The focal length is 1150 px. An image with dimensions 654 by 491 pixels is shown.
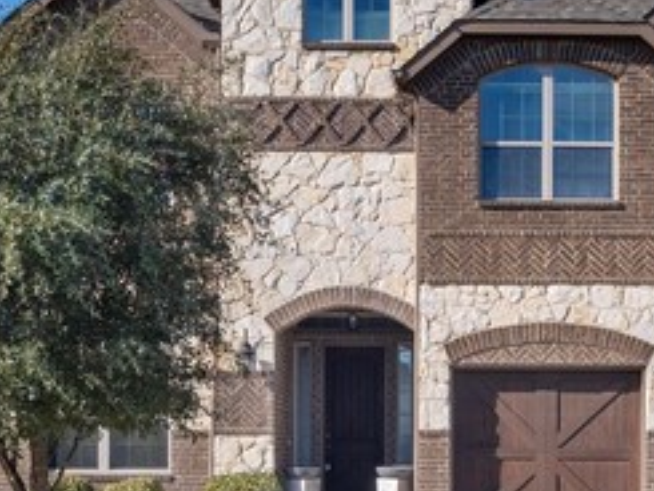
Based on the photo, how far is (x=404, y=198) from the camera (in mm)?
16600

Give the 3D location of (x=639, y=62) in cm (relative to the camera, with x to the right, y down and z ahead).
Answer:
(443, -258, 1627)

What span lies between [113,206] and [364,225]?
22.4 feet

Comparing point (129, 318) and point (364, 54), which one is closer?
point (129, 318)

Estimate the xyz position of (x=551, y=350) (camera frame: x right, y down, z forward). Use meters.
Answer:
(3.16, 1.48, 15.94)

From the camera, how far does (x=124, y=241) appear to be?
33.7 ft

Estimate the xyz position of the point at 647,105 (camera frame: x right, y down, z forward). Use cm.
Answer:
(454, -198, 1621)

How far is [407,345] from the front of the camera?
58.2ft

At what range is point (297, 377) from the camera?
17619 millimetres

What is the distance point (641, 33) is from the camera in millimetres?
15976

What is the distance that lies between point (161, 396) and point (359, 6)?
860 centimetres

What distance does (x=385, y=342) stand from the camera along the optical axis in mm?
17834

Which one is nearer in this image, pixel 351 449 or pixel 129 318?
pixel 129 318

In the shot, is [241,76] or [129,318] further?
[241,76]

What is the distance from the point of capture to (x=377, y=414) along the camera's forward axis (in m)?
17.9

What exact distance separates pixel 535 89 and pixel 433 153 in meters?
1.74

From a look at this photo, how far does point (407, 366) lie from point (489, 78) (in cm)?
456

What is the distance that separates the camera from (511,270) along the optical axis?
52.9 ft

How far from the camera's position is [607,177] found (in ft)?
53.6

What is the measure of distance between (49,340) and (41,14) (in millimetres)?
3429

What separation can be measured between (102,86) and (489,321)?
289 inches
